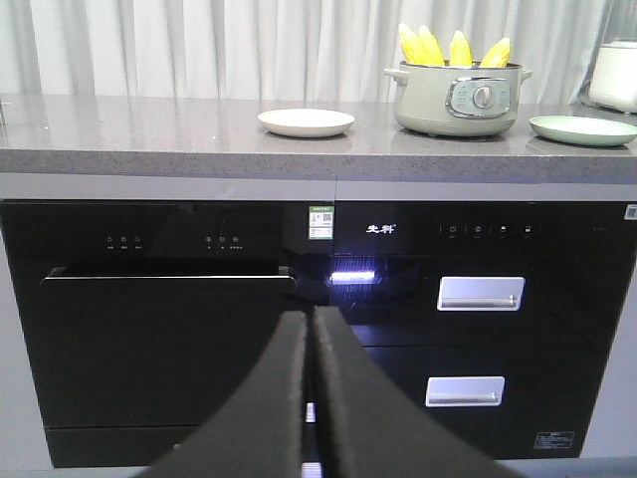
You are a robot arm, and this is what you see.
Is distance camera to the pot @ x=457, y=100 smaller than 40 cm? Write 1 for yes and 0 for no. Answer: 0
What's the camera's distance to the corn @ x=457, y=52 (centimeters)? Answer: The camera is 106.4 cm from the corn @ x=457, y=52.
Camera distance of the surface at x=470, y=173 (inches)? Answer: Approximately 34.1 in.
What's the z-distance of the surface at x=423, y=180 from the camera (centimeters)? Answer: Roughly 87.2 cm from the viewpoint.
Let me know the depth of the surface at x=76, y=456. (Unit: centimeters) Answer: About 106.2 cm.
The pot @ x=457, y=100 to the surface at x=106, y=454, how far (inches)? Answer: I'd say 40.0 in.
